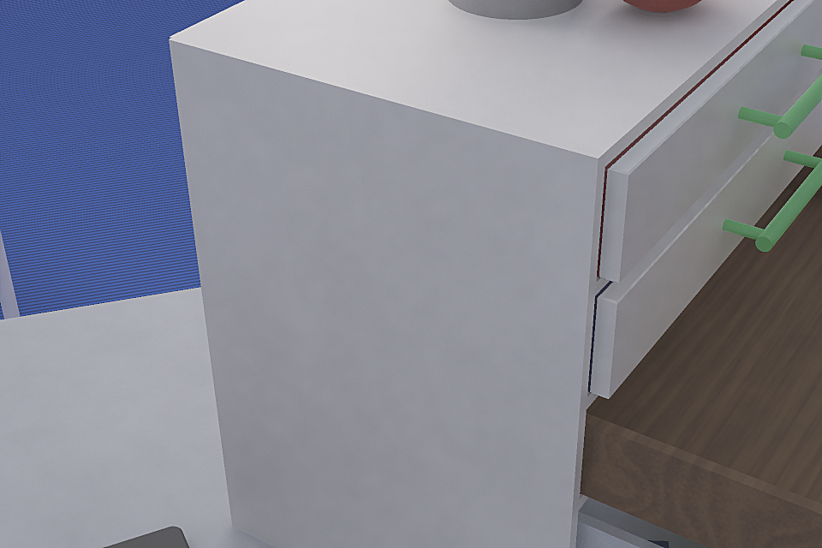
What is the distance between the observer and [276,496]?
3.090ft

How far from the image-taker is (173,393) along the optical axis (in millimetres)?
1140

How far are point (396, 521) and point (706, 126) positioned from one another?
347 mm

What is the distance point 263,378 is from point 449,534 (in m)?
0.17

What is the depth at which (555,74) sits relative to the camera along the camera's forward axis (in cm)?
72.1

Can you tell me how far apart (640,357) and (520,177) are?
0.15m

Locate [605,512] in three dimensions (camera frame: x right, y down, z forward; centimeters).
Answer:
(13.5, 16.6, 87.3)

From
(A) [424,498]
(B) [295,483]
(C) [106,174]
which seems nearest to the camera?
(A) [424,498]

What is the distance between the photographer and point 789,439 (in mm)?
812

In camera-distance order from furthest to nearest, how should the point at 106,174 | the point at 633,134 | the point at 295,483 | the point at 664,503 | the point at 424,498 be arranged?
the point at 106,174
the point at 295,483
the point at 424,498
the point at 664,503
the point at 633,134

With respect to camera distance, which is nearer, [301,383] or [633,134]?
[633,134]

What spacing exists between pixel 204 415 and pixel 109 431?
3.26 inches

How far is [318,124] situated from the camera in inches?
28.86

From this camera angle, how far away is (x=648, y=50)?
746 mm

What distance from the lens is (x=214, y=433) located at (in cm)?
109.2

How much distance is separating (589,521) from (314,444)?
206 millimetres

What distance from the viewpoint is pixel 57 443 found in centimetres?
108.5

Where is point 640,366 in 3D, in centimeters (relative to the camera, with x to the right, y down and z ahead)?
(16.1, 6.5, 88.0)

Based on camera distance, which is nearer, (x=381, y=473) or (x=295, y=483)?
(x=381, y=473)

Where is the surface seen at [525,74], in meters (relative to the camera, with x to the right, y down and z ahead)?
(0.066, -0.114, 0.720)

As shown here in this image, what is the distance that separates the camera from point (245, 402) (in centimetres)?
90.7

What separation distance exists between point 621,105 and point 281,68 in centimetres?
19.8

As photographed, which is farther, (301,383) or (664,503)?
(301,383)
